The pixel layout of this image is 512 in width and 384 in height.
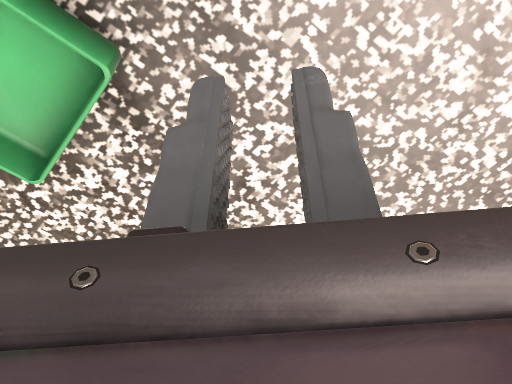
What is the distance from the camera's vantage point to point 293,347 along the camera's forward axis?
6.1 centimetres

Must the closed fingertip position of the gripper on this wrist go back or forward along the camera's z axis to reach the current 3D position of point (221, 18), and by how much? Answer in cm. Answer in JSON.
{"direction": "forward", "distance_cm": 10.8}

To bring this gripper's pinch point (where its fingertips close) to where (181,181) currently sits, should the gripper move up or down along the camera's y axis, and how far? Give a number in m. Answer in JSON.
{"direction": "down", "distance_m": 0.028}

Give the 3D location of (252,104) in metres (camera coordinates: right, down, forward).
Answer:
(-0.002, -0.054, 0.302)

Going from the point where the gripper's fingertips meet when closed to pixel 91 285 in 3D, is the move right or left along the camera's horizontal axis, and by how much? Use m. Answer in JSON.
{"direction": "left", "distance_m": 0.026}

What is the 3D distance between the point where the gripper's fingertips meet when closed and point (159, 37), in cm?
13.9

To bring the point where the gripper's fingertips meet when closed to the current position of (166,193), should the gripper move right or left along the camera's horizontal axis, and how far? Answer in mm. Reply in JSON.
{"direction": "left", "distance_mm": 22}

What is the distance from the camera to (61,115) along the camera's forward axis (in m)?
0.30

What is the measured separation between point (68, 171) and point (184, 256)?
0.28m

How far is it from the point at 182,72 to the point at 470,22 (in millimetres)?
164

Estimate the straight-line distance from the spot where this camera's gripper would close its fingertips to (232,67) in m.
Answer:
0.13

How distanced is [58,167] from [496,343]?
12.62 inches

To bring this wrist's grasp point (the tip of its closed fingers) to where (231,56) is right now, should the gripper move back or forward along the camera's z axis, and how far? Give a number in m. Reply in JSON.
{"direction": "forward", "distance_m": 0.121}

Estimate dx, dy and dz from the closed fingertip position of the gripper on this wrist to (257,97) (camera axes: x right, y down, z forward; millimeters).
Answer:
(-1, -27, 138)

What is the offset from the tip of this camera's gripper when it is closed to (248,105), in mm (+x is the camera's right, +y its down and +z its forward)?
(-6, -23, 141)

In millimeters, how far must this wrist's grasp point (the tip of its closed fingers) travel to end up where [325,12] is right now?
130

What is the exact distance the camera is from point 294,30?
27.3cm

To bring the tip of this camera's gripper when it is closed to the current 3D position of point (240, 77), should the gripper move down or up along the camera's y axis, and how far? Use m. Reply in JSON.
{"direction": "up", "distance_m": 0.037}

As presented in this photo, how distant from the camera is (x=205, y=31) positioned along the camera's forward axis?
10.76 inches

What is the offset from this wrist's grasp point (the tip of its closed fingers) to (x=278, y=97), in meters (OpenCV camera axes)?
(0.012, -0.027, 0.138)
